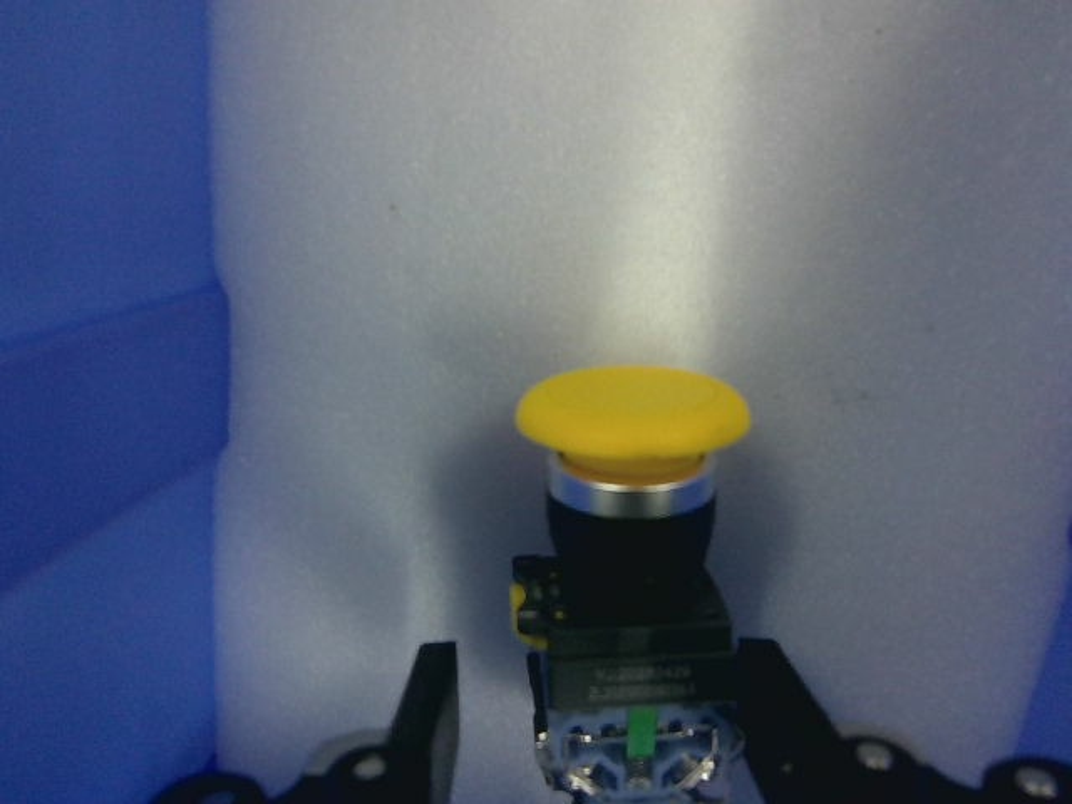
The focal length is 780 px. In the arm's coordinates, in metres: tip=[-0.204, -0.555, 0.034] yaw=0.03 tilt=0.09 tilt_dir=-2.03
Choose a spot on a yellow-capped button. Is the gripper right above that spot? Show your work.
Yellow-capped button: at (623, 422)
Where the gripper would land: (596, 682)
Offset right in the picture: about 0.006 m
Offset up in the picture: about 0.058 m
Picture right, in the arm's axes = (cos(yaw), sin(yaw)) = (cos(0.03), sin(0.03)) = (1.000, 0.030)
Picture up, in the arm's axes = (-sin(yaw), cos(yaw)) = (-0.030, 1.000)
Move = offset right * picture right + offset up * picture up = 0.006 * (1.000, 0.030) + 0.058 * (-0.030, 1.000) = (0.004, 0.058) m
Target = tip + move = (-0.204, -0.555) + (0.004, 0.058) = (-0.200, -0.497) m
Length of the move = sqrt(0.004^2 + 0.058^2) = 0.058 m
Lined up (within 0.02 m)? 0.058 >= 0.02, so no
